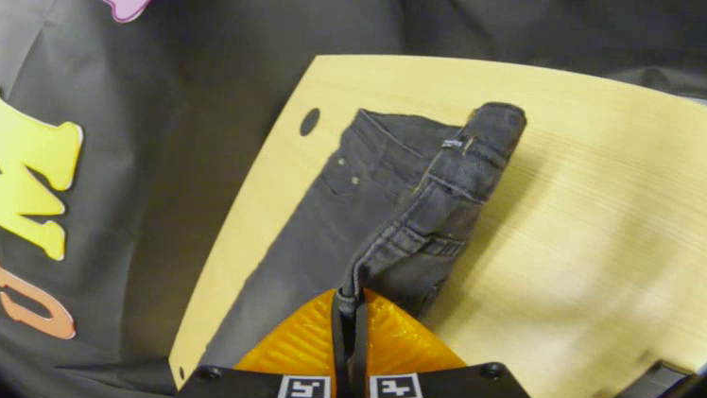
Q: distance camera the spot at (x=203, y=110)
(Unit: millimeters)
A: About 497 mm from the camera.
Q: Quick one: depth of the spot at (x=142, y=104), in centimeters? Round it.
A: Estimated at 41 cm.
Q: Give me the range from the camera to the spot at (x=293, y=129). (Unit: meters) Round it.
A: That's 0.54 m.
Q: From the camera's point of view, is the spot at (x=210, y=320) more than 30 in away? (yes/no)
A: No
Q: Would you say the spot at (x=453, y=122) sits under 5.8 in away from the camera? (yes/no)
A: No
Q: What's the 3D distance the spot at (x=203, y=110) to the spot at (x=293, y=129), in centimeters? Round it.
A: roughly 18 cm
